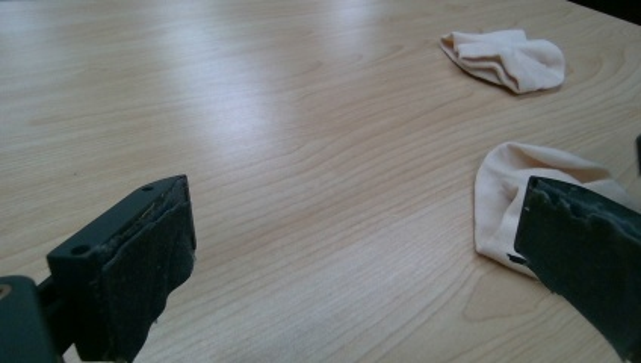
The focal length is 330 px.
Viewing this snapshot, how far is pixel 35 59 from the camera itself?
0.26 m

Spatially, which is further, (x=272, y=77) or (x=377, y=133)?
(x=272, y=77)

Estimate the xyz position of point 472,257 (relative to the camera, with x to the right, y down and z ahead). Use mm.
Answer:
(73, 37, 156)

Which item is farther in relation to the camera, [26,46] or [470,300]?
[26,46]

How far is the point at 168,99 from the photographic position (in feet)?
0.77

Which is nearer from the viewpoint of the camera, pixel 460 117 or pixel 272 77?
pixel 460 117

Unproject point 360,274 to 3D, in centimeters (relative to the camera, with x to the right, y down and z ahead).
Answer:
(1.9, 4.2, 14.6)

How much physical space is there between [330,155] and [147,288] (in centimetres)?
14.6

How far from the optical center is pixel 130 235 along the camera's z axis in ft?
0.21

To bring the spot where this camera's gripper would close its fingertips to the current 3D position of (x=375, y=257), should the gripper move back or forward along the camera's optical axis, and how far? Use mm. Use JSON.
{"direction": "forward", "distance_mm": 41}

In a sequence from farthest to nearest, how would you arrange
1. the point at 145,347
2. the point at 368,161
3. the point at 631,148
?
the point at 631,148 > the point at 368,161 > the point at 145,347

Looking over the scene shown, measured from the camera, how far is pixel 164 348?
0.12m

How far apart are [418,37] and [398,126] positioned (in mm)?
169

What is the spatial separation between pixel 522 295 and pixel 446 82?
190 millimetres

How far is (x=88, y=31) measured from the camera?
302 mm

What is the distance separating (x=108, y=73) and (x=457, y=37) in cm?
30.0

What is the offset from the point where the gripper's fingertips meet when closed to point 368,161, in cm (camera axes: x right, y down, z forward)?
(1.9, -1.9, 8.8)

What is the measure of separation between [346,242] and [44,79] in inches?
10.06

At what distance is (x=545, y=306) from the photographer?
5.56 inches

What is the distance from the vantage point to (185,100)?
23.3cm

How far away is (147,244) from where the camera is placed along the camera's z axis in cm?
6.7

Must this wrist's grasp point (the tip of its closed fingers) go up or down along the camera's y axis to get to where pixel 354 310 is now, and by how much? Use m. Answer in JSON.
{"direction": "down", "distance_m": 0.047}

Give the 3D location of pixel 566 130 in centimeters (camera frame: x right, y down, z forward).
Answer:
(18.1, -3.7, 23.7)

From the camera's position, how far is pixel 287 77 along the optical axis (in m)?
0.27

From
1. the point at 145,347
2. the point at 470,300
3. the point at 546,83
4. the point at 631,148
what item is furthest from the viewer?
the point at 546,83

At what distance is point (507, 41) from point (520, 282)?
0.779 ft

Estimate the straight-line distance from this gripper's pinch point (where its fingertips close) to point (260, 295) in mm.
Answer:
59
